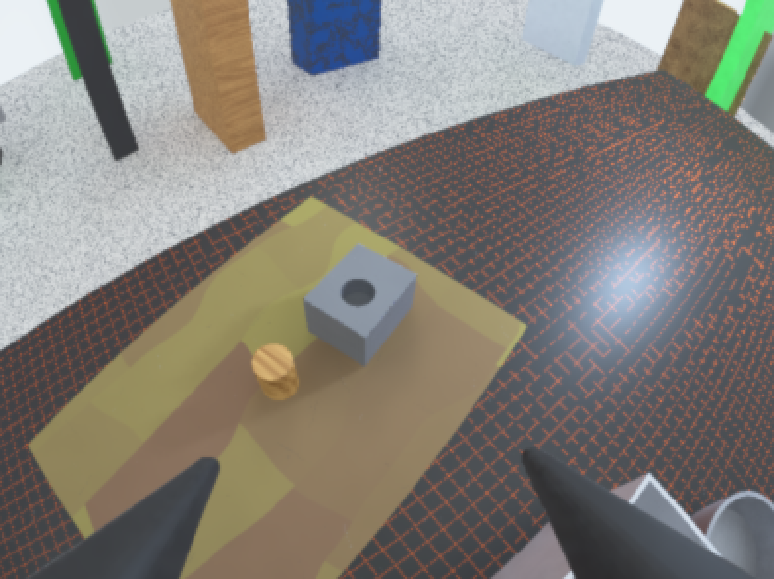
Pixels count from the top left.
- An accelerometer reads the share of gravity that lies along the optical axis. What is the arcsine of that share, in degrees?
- approx. 53 deg
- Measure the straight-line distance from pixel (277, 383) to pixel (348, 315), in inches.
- approx. 3 inches
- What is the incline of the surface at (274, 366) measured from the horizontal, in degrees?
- approx. 1 deg
